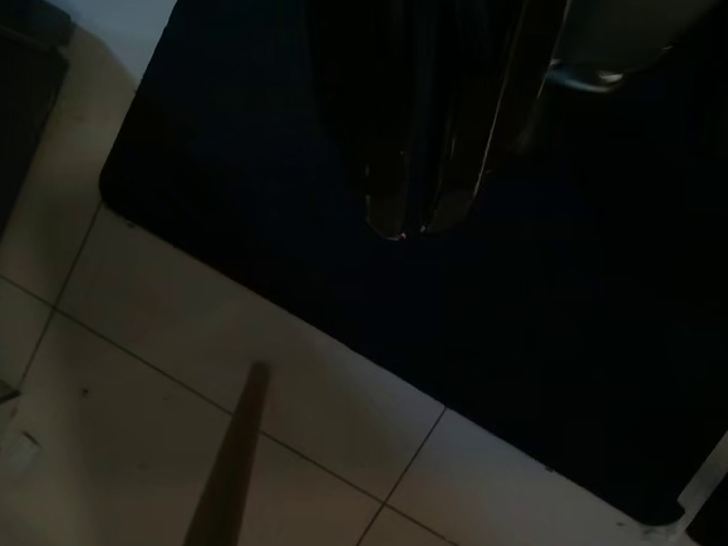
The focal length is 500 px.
<question>What distance is the point at 83,355 from the camera at? Round it.</question>
<answer>Close to 76 centimeters.</answer>
<question>What distance is the point at 25,536 from the camera at? Round it.</question>
<answer>Close to 82 centimeters.</answer>
<question>What distance is the point at 28,331 from the camera at? Round it.</question>
<answer>Close to 76 centimeters.</answer>
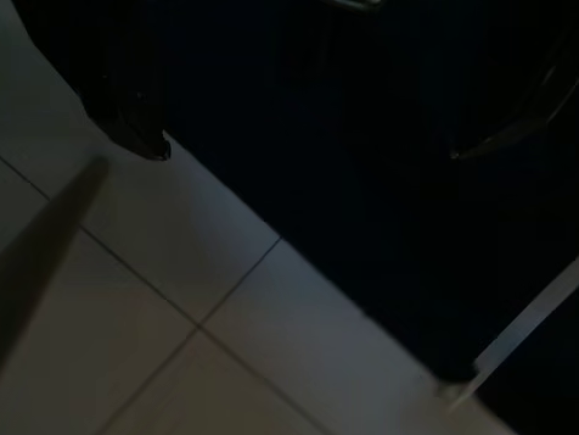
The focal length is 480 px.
<question>What distance is the point at 366,350 from the camera at? Round it.</question>
<answer>Close to 72 centimeters.</answer>
<question>What distance is the point at 9,289 from the camera at? Round it.</question>
<answer>Close to 31 centimeters.</answer>
<question>What distance is the point at 129,411 from the camera at? Round it.</question>
<answer>Close to 73 centimeters.</answer>
